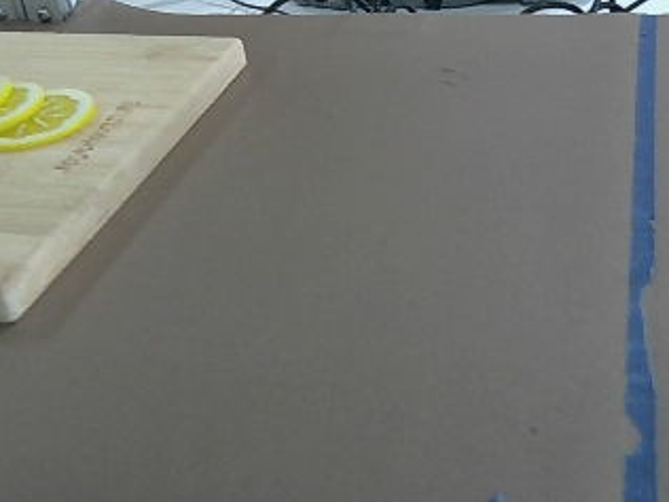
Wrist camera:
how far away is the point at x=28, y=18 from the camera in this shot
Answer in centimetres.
Around 66 centimetres.
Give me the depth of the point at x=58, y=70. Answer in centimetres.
I'd say 56 centimetres.
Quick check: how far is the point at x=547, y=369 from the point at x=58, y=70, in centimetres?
Best guess: 35 centimetres.
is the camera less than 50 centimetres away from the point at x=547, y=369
yes
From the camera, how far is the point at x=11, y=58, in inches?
The point at x=11, y=58 sits about 23 inches away.
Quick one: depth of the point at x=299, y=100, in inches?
It's 21 inches away.
